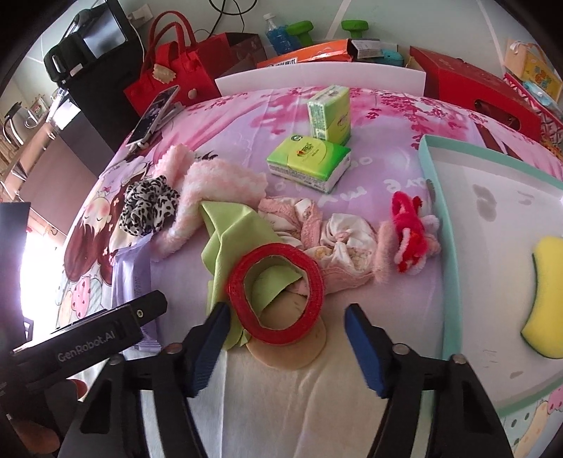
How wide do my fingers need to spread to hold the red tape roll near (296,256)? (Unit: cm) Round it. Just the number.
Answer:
5
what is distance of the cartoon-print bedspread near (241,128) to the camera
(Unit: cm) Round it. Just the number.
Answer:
26
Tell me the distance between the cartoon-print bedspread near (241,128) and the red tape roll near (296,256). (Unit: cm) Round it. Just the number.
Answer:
22
